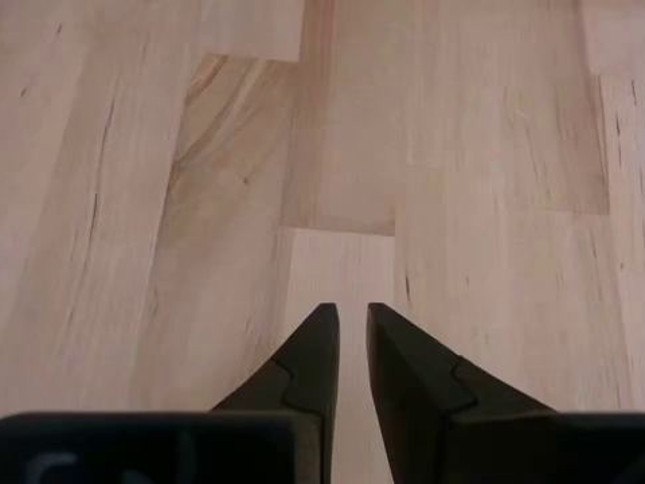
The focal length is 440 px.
how far the point at (x=114, y=304) from the point at (x=415, y=127)
Report lengths in millimetres. Roughly is fine. Answer: 140 millimeters
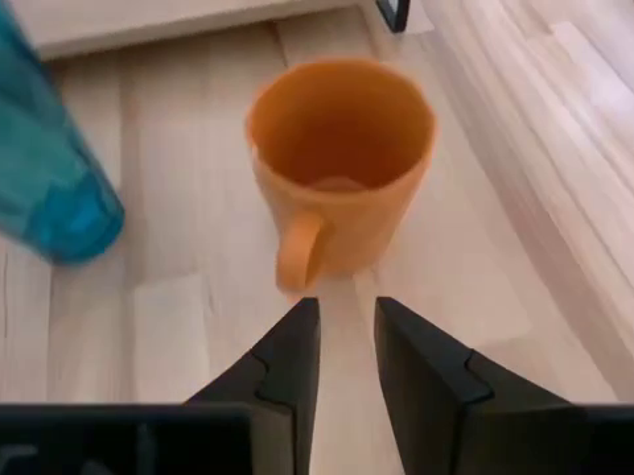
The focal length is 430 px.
how far the point at (x=262, y=267) from the point at (x=78, y=222)
Report lengths in millimetres. Roughly is fine. Answer: 109 millimeters
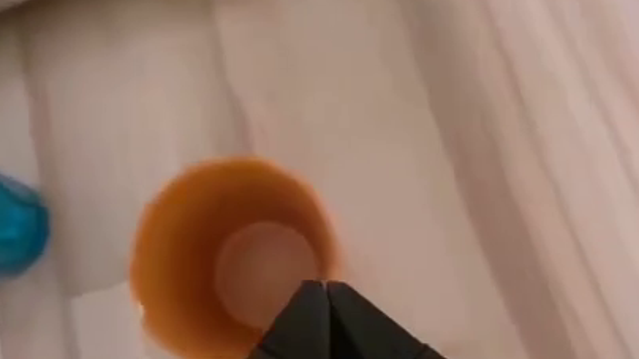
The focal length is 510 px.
how far the point at (x=525, y=253) from the point at (x=309, y=40)
Report lengths in millimetres. Roughly is fine. Answer: 181 millimeters
